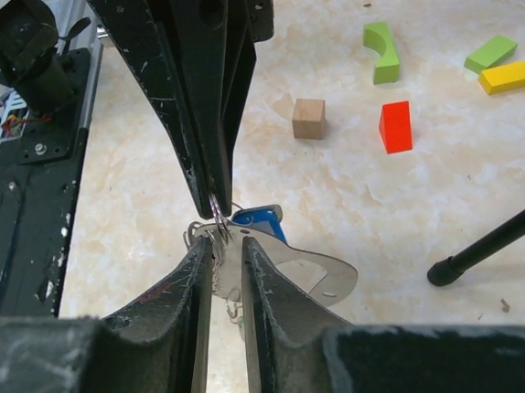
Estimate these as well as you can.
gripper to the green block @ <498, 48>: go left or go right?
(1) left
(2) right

2

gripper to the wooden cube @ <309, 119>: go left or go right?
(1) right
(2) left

1

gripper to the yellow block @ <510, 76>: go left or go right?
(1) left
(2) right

2

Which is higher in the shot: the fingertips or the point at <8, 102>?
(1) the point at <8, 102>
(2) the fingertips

1

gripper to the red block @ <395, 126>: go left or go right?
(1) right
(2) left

1

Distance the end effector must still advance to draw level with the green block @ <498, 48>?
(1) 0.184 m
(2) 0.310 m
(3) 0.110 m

2

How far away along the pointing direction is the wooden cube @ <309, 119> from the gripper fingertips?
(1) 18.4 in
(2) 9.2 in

2

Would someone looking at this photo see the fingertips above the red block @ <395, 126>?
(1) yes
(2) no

2

